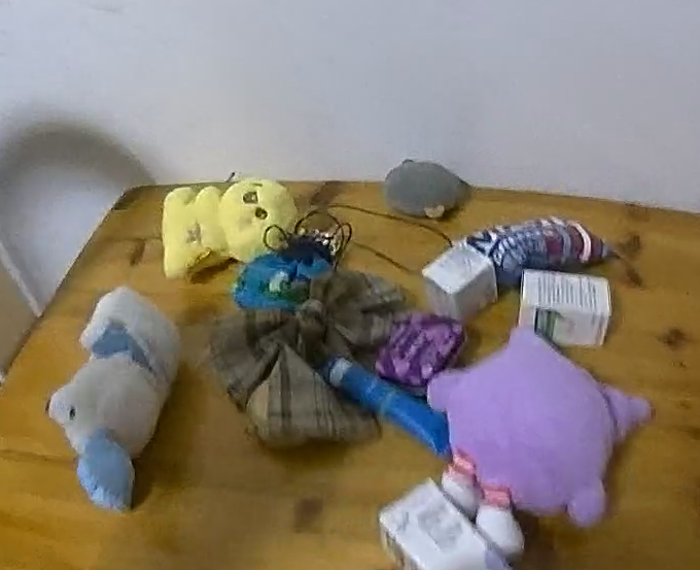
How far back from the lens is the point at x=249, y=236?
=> Looks like 527 mm.
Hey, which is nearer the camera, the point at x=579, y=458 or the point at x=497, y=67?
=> The point at x=579, y=458 is closer to the camera.
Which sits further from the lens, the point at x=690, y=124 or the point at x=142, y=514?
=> The point at x=690, y=124 is the farther one.
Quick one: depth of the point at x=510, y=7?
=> I'd estimate 495 mm.
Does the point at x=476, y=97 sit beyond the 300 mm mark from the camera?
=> Yes.
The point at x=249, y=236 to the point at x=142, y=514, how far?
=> About 243 mm apart.
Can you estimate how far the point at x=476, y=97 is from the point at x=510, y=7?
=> approx 96 mm
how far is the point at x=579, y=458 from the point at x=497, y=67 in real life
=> 366 mm or so.
